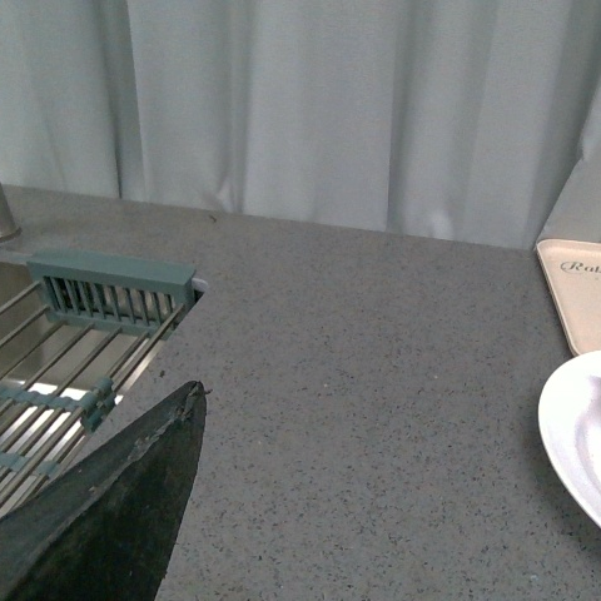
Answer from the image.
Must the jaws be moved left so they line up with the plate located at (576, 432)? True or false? false
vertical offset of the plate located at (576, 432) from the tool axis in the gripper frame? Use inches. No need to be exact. 8 down
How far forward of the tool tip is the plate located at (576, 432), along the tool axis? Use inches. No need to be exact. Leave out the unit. 8
